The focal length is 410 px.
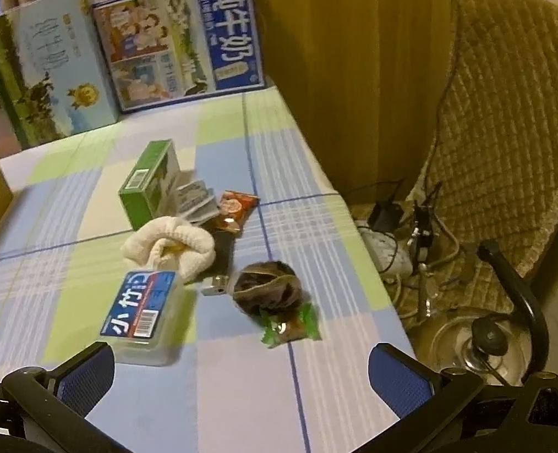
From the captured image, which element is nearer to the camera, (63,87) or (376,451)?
(376,451)

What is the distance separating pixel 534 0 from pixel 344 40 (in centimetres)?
41.8

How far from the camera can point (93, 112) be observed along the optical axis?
682 millimetres

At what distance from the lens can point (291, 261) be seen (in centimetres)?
39.5

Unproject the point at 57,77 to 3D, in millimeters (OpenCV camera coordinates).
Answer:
(-384, -271, 620)

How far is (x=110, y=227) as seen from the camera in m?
0.466

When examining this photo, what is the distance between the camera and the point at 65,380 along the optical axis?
0.084m

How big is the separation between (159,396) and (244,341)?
82 millimetres

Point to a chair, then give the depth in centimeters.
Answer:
(517, 115), 63.0 centimeters

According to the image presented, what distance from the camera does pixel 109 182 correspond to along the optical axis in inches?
21.53

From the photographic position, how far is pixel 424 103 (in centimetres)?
95.3

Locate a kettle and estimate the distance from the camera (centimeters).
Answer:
(485,346), 41.4 centimeters

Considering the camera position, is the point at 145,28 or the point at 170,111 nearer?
the point at 145,28

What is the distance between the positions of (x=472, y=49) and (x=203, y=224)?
64.8cm

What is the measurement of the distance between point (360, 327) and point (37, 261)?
37.1cm

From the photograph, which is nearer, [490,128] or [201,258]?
[201,258]

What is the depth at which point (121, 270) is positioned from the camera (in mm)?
408

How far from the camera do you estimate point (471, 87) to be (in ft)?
2.456

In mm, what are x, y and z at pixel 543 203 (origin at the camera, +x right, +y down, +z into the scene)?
(443, -44, 585)
